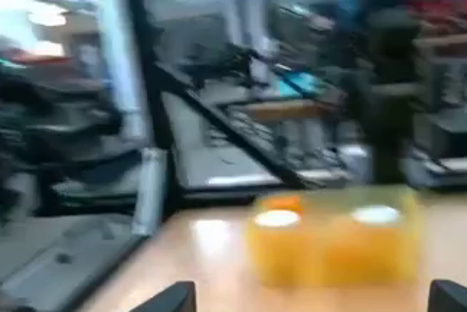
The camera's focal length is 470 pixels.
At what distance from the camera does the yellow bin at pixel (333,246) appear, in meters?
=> 0.483
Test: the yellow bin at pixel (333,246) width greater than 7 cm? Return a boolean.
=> True
